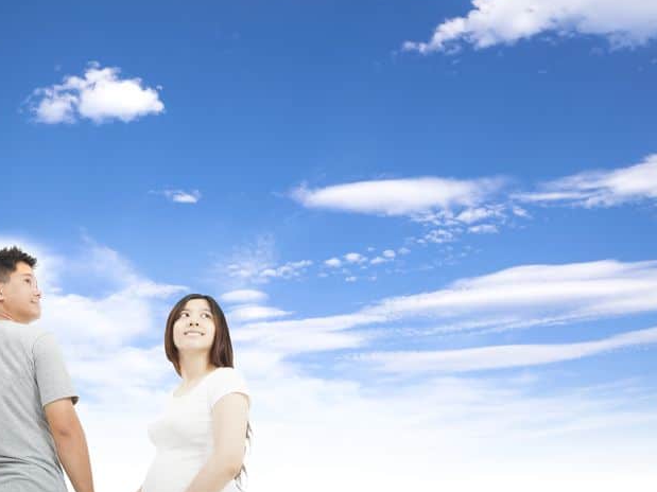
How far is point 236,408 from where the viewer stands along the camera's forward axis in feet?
14.5

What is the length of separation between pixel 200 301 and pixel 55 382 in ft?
2.92

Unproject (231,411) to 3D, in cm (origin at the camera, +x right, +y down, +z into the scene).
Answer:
(-47, 81, 441)

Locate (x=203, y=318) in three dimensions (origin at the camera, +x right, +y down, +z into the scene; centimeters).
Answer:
(-69, 40, 497)

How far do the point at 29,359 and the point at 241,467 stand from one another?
1.28m

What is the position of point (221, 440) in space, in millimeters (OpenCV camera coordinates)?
(-517, 939, 4365)

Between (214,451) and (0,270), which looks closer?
(214,451)

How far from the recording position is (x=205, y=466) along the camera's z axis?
171 inches

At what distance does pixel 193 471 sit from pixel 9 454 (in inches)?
36.7

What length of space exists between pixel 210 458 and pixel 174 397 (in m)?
0.62

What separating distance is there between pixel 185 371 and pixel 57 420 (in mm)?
730

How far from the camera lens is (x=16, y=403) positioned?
4617 millimetres

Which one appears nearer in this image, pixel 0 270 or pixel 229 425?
pixel 229 425

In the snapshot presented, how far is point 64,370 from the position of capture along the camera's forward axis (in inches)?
186

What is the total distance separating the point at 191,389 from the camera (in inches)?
188

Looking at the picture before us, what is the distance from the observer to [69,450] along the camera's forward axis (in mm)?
4635

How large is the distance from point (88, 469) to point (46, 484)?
289mm

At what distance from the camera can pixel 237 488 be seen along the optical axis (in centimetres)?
448

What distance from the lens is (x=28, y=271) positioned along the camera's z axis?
523cm

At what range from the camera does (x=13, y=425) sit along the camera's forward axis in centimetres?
457
